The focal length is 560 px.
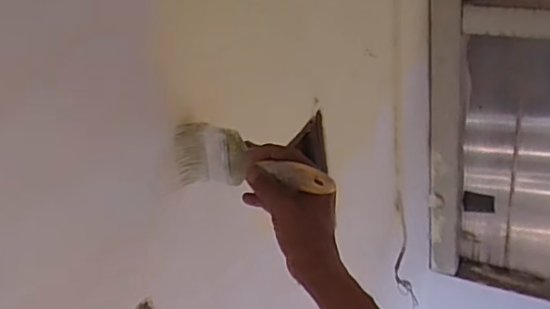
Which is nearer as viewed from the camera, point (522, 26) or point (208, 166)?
point (208, 166)

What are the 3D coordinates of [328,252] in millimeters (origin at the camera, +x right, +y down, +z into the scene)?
(48, 88, 506)

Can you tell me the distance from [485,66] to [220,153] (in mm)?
1140

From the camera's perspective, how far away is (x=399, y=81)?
1221mm

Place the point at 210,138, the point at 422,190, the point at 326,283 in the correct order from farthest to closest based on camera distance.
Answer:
the point at 422,190 → the point at 210,138 → the point at 326,283

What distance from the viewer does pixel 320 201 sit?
0.522 metres

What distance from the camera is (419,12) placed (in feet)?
4.394

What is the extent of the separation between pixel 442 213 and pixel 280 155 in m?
1.297

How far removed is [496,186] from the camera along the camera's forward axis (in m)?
1.685

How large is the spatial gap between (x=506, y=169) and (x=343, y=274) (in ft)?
4.280

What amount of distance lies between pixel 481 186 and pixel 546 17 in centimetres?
55.6

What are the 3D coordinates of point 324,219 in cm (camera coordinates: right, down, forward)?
(4.6, 5.9, 51.6)

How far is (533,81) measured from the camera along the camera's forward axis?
4.855 ft

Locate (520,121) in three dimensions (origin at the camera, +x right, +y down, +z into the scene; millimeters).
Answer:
(692, -92, 1569)

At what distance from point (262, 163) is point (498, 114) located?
1.224 meters

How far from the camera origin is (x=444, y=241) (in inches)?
69.47

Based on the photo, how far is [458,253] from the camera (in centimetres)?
183.4

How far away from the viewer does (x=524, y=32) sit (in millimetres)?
1411

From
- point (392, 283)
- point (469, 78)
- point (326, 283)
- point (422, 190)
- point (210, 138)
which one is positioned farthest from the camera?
point (422, 190)

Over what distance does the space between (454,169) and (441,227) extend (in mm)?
203

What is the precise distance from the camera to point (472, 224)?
178.7 centimetres

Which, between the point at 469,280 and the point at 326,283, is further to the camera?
the point at 469,280

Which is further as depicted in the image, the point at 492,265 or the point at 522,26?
the point at 492,265
